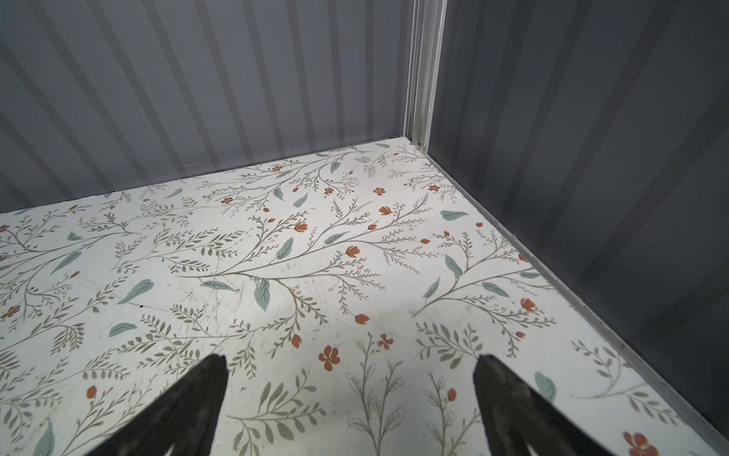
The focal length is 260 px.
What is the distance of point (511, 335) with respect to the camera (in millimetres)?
204

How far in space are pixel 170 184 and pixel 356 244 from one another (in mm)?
320

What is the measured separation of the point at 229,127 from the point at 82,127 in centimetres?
19.2

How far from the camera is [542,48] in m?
0.250

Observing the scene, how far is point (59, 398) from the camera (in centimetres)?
19.1

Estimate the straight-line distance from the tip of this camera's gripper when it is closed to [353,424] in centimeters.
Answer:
10.7

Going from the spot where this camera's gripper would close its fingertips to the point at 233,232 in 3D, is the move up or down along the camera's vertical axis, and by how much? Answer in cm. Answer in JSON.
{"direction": "up", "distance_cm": 3.9}

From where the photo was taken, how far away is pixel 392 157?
0.417 meters

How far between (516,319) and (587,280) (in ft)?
0.352

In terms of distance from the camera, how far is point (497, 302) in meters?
0.225

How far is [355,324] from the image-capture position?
0.219m

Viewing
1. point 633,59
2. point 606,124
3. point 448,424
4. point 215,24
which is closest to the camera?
point 448,424

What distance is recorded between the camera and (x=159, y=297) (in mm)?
250

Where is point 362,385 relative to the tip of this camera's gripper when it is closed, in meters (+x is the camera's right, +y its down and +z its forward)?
(0.010, 0.061, 0.091)

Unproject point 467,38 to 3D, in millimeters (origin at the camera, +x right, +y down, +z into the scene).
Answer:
(157, -229, 341)

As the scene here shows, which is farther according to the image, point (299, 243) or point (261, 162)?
point (261, 162)

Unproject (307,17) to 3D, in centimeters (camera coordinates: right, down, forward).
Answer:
(-6.1, -27.0, 36.1)

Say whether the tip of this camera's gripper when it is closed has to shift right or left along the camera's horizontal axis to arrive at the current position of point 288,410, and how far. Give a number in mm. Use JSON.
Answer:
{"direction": "left", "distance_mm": 42}

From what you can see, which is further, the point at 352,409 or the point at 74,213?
the point at 74,213

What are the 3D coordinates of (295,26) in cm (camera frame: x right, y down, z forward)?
(-7.8, -26.0, 36.3)

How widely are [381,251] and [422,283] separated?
0.174 feet

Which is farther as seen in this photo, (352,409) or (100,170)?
(100,170)

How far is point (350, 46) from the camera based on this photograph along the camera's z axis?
396mm

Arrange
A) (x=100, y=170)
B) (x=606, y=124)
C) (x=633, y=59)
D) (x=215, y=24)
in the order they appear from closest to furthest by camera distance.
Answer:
(x=633, y=59)
(x=606, y=124)
(x=215, y=24)
(x=100, y=170)

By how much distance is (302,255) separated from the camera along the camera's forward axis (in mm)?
279

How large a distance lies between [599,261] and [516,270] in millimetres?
74

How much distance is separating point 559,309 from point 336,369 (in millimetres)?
193
